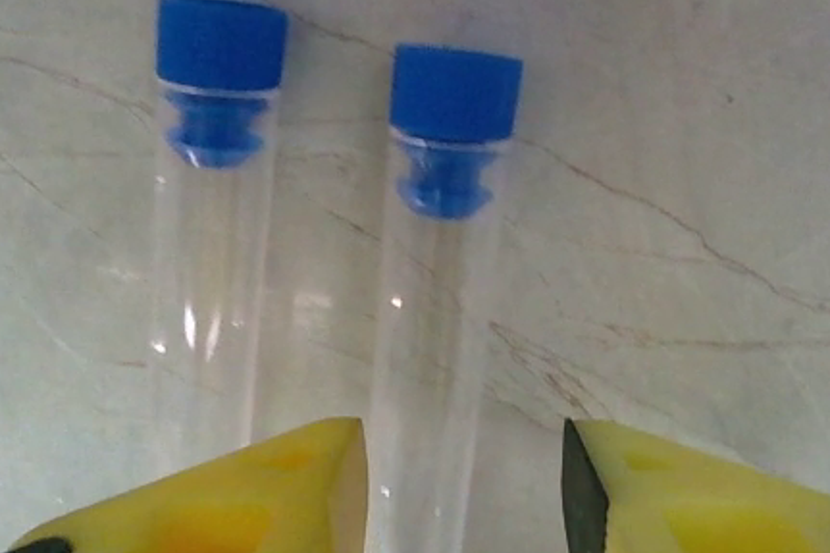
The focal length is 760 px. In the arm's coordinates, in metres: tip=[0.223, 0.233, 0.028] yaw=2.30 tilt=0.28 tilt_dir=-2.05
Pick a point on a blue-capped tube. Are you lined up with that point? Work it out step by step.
Blue-capped tube: pixel (447, 286)
Going straight down, the gripper lands at: (476, 389)
Offset right in the image ≈ -0.004 m
Offset up in the image ≈ 0.016 m
Image right, in the arm's axes = (cos(yaw), sin(yaw)) = (cos(2.30), sin(2.30)) = (-0.666, 0.746)
Image up, in the arm's axes = (-sin(yaw), cos(yaw)) = (-0.746, -0.666)
Move = offset right * image right + offset up * image up = -0.004 * (-0.666, 0.746) + 0.016 * (-0.746, -0.666) = (-0.009, -0.014) m
Goal = tip + move = (0.223, 0.233) + (-0.009, -0.014) = (0.214, 0.219) m
Length of the move = sqrt((-0.009)^2 + (-0.014)^2) = 0.017 m
Lined up (within 0.02 m)? 0.017 < 0.02, so yes
